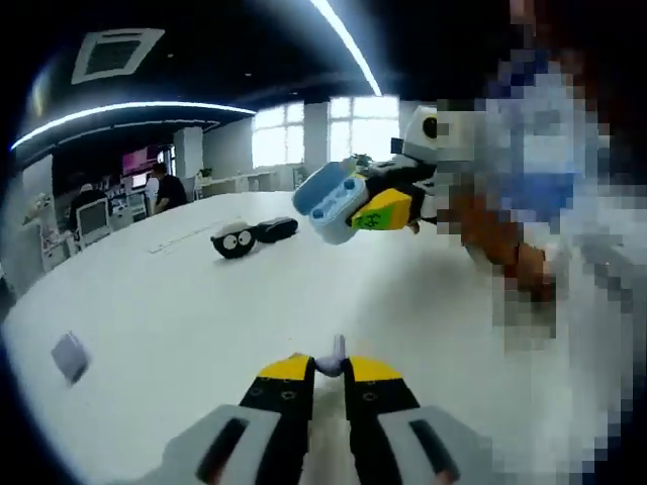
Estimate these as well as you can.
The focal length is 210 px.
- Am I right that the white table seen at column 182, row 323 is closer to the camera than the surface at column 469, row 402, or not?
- no
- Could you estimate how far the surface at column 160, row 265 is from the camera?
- approx. 27.9 cm
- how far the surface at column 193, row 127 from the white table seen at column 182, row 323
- approx. 680.4 cm
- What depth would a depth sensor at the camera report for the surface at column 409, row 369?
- approx. 12.6 cm
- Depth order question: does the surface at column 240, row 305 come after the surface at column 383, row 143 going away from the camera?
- no
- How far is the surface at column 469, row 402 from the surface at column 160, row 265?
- approx. 42.8 cm
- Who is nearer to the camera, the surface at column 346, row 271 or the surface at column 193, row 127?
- the surface at column 346, row 271
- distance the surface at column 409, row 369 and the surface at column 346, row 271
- approx. 15.0 cm
